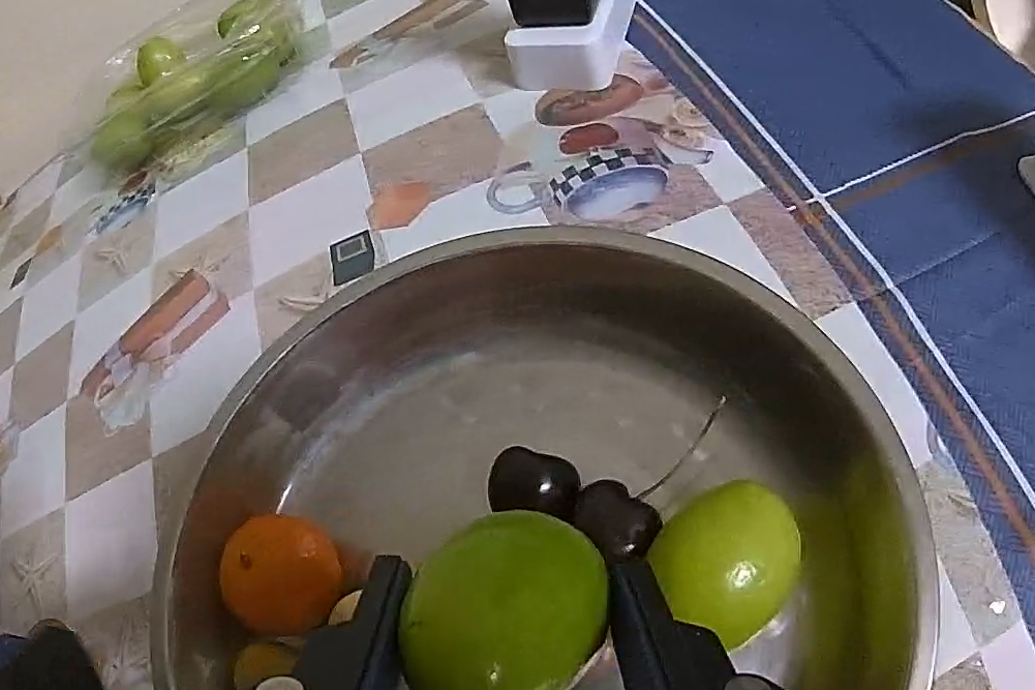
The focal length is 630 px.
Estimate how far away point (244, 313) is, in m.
0.275
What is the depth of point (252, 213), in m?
0.305
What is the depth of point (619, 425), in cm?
20.6
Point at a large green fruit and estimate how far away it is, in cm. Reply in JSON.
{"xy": [505, 607], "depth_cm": 10.0}
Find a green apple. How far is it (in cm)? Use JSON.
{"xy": [154, 57], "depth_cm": 37.2}
